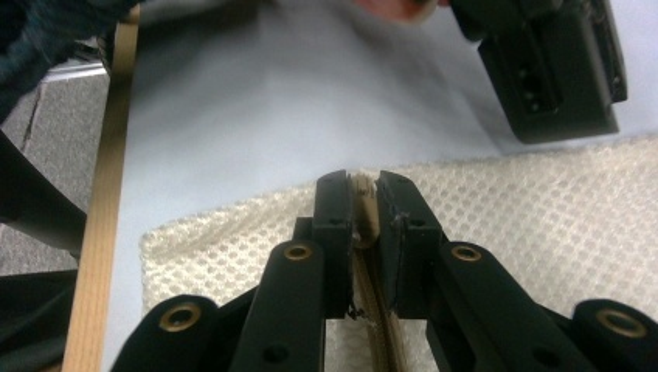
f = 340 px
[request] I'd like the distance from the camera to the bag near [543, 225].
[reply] 11.1 centimeters.
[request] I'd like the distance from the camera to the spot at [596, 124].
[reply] 8.8 centimeters.
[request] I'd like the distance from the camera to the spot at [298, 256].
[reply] 6.9 centimeters.
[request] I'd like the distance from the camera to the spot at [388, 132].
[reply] 13.2 centimeters.
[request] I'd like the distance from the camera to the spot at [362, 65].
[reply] 14.8 centimeters.
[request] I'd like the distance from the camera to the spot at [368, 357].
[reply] 8.3 centimeters.
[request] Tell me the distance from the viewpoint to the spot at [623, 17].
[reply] 15.1 centimeters.
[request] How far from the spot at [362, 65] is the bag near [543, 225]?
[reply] 9.4 centimeters.
